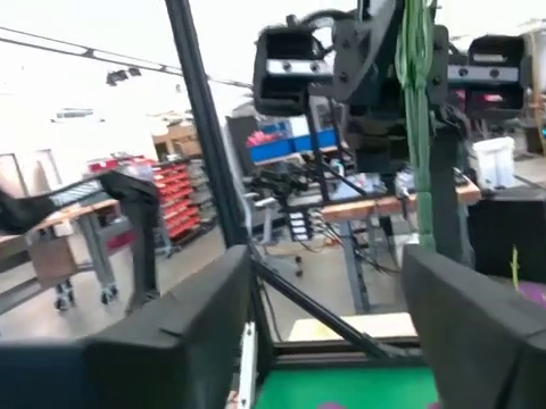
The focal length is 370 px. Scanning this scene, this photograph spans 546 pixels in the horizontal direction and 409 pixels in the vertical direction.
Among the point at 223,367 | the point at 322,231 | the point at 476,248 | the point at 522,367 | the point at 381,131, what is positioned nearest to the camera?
the point at 522,367

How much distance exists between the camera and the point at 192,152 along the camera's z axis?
5.611 m

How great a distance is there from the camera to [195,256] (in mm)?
4659

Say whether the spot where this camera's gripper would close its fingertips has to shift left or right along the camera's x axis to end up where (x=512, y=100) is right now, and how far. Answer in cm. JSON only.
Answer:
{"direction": "right", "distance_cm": 13.6}

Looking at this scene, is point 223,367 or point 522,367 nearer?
point 522,367

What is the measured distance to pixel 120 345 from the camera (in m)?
0.040

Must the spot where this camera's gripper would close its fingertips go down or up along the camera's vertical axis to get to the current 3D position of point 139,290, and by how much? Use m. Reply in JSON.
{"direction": "down", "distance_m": 0.162}

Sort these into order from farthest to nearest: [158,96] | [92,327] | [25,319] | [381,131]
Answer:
[158,96] > [25,319] > [92,327] > [381,131]

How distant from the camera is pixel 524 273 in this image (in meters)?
2.375

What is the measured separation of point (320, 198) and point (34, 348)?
7.300ft

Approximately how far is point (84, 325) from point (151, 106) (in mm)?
3242

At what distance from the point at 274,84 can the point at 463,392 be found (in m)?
0.211

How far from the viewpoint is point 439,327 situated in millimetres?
83

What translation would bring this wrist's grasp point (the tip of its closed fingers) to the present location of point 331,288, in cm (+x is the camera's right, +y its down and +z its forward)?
(44.5, 63.6, 276.6)

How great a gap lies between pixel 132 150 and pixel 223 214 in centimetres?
510.0

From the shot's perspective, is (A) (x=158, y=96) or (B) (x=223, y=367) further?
(A) (x=158, y=96)

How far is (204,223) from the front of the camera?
5.632 meters

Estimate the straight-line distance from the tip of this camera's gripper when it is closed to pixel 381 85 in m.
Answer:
0.151

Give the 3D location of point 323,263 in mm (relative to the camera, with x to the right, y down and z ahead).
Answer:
(472, 544, 3420)

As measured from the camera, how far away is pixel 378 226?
10.918ft

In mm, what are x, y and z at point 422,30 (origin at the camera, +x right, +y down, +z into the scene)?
(74, -86, 178)

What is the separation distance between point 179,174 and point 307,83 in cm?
527.1

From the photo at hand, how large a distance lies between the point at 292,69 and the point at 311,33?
0.029m

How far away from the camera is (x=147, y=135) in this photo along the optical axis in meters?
5.414

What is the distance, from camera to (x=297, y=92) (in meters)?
0.243

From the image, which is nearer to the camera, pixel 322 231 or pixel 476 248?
pixel 322 231

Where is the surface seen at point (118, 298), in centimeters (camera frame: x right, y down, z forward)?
(-156.5, 95.5, 379.9)
